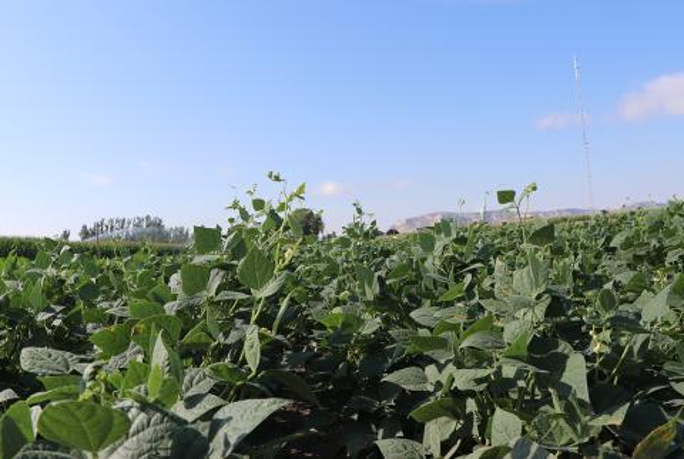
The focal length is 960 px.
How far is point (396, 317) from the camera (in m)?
1.288
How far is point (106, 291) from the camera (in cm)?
137.8
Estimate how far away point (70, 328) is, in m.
1.313
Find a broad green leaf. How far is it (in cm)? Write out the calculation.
Pixel: (83, 425)
Edges: (39, 422), (127, 428)
Size in pixels = √((127 − 39)² + (428 − 422)²) = 88 px
Actual size ≈ 9.0 cm
Depth = focal length × actual size ÷ size in pixels = 960 × 9.0 ÷ 88 = 98.2 cm
